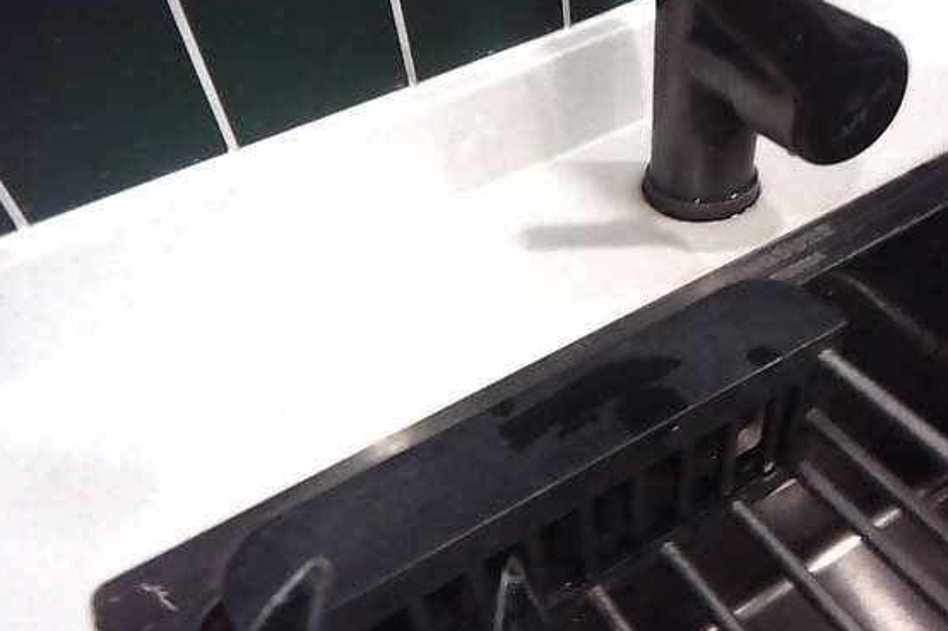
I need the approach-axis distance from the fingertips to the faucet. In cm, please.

15.8

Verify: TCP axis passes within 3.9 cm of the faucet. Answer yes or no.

no

